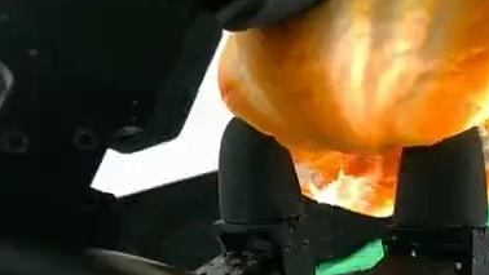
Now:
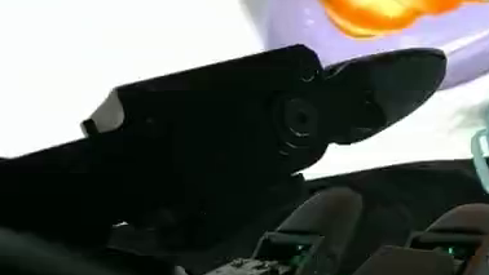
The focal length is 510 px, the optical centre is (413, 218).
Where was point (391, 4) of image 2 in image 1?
out of view
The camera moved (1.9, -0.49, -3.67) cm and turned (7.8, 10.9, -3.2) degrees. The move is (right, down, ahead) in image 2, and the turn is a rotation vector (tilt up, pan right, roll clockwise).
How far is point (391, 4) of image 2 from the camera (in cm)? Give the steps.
Match in image 1: out of view, so can't triangulate
Estimated depth ≈ 21.5 cm
